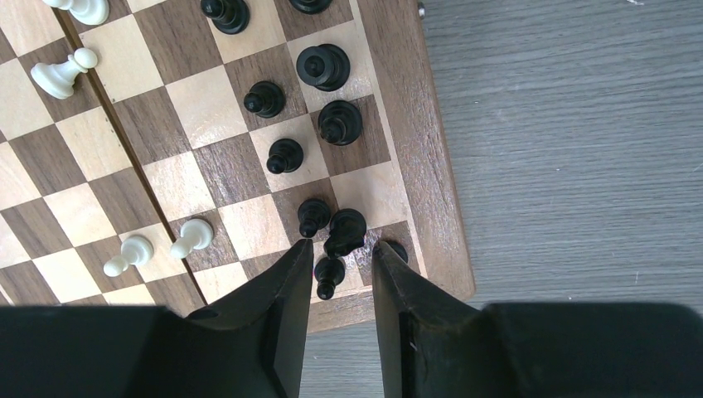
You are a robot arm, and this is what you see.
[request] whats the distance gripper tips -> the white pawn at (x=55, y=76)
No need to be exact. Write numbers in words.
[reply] six inches
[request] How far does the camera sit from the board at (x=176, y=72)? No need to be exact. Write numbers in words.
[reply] six inches
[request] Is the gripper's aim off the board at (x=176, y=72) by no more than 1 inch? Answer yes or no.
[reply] no
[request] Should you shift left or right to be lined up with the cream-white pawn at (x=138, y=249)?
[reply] left
